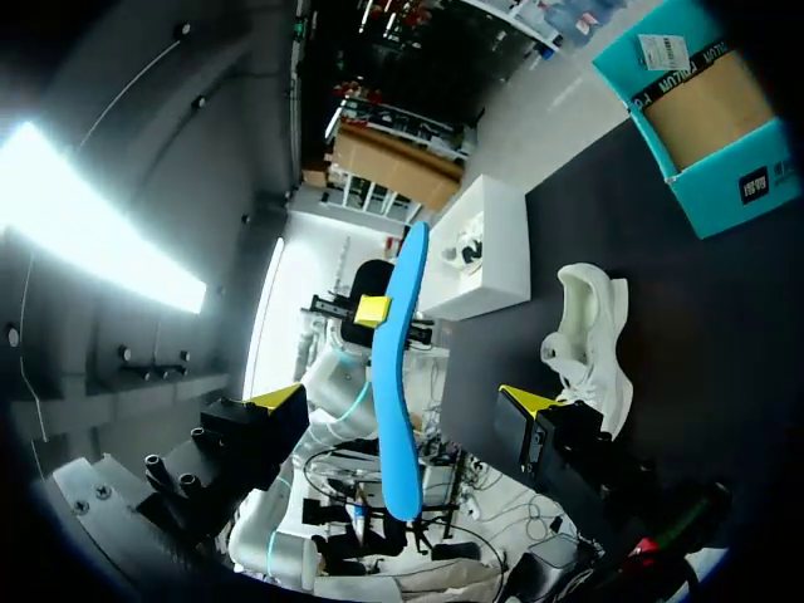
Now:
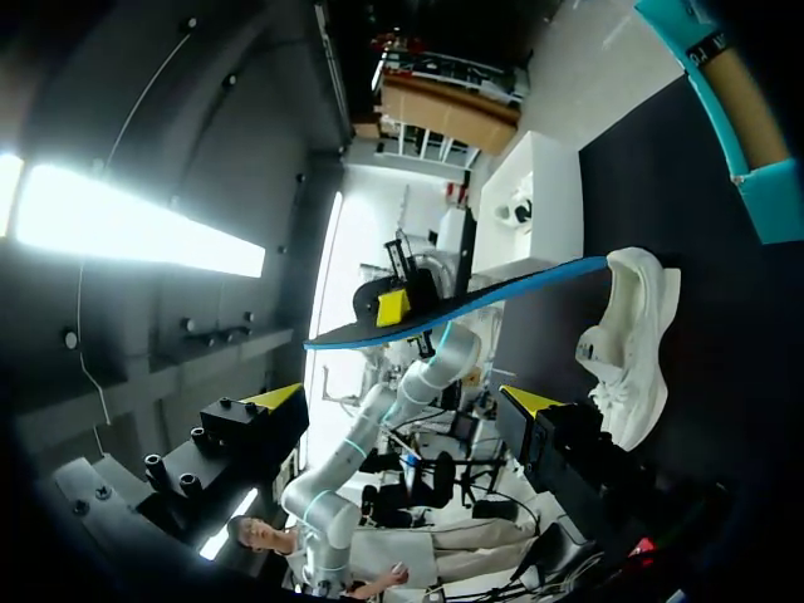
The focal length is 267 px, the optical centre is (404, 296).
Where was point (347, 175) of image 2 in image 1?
[290, 221]
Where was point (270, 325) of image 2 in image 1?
[205, 368]
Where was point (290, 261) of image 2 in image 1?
[228, 304]
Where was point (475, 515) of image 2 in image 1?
[435, 558]
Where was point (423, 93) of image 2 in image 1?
[375, 144]
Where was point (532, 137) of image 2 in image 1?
[483, 181]
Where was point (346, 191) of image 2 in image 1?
[287, 238]
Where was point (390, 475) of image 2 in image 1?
[335, 527]
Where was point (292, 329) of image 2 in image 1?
[227, 374]
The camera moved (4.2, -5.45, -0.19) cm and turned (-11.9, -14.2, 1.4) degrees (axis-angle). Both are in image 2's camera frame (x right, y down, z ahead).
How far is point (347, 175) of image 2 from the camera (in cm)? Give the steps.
Match in image 1: (290, 221)
Lens distortion: too large to triangulate
Estimated depth: about 500.7 cm
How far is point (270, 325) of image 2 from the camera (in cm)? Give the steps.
Match in image 1: (205, 368)
Lens distortion: too large to triangulate
Estimated depth: about 469.9 cm
